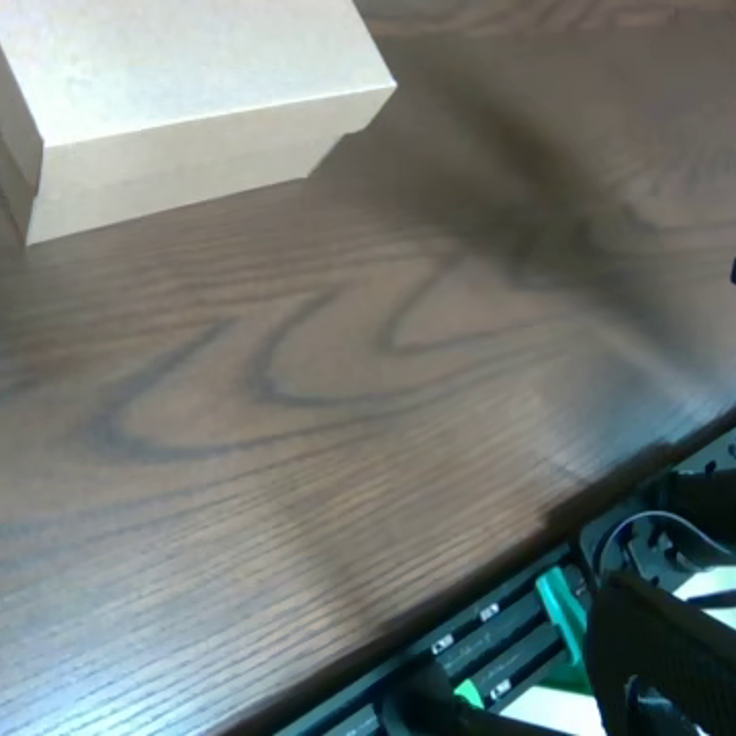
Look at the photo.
Prompt: Measure how far the box lid at (138, 88) sits above or below the gripper's centerline in the wrist view. Answer in a sentence.
Response: On the wrist cam picture, the box lid at (138, 88) is away from where the fingers aim, vertically, by 55 millimeters up.

Prompt: tcp to the box lid at (138, 88) along the approach axis, how far
Answer in a sentence.
Response: The forward offset of the box lid at (138, 88) from the gripper's fingertips along the tool axis is 239 millimeters.

Prompt: Could you tell me how far to the left or right the box lid at (138, 88) is from the fingers? Answer in a sentence.
Response: The side offset from the fingertips to the box lid at (138, 88) works out to 60 millimeters to the left.

